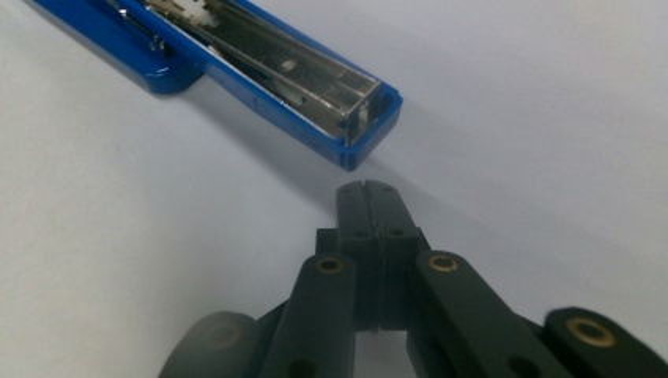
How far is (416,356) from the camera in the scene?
0.226 feet

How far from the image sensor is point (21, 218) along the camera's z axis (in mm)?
116

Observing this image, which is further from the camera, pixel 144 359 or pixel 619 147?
pixel 619 147

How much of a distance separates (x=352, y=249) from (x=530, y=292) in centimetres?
6.4

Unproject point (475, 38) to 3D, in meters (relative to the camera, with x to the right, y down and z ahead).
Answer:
(0.059, -0.062, 0.142)

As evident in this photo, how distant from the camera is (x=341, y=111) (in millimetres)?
88

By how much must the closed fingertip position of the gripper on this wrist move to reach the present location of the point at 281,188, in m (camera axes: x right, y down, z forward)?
(-0.027, -0.007, 0.005)

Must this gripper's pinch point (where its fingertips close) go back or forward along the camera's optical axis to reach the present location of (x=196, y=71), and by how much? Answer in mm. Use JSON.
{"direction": "forward", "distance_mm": 19}

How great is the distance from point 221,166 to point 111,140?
4.5 cm

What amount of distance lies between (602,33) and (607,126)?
0.047 m

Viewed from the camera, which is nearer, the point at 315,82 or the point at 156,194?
the point at 315,82

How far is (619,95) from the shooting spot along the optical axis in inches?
5.05

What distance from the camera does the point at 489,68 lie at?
0.135m

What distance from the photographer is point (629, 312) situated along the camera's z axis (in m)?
0.098

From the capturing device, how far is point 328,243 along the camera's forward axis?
0.081 meters

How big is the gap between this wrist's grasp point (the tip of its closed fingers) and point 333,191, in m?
0.011

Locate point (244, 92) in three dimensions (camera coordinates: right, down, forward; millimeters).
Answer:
(-27, -29, 103)

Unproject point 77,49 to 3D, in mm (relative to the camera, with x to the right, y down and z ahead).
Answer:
(-109, -60, 146)

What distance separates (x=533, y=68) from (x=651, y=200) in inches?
2.44

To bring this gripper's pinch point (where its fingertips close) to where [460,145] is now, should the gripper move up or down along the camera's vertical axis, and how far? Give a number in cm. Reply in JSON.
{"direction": "up", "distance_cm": 2.2}

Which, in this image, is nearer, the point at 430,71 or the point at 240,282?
the point at 240,282

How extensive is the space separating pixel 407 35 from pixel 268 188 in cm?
8.7

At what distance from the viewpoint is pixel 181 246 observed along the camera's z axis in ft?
0.362

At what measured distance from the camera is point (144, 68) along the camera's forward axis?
0.126 m
